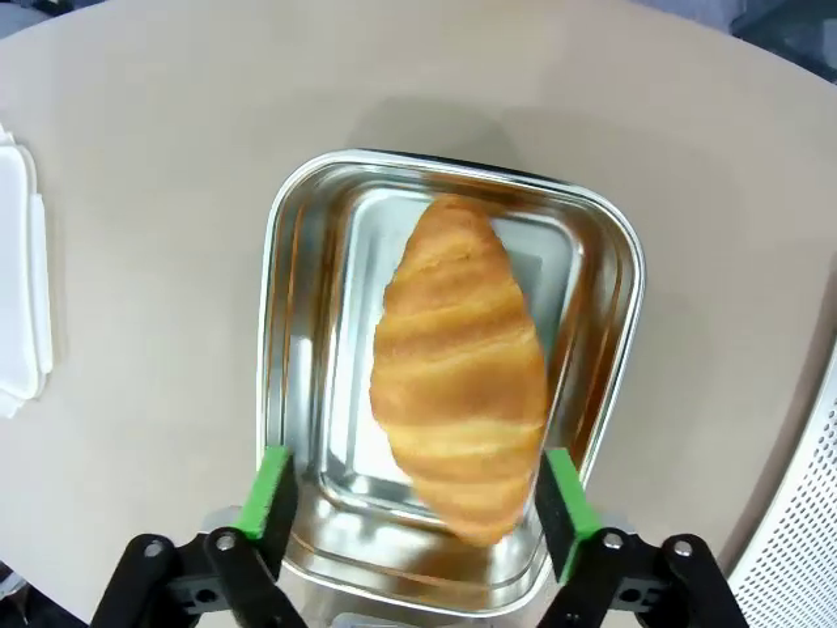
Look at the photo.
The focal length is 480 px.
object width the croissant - 67 millimetres
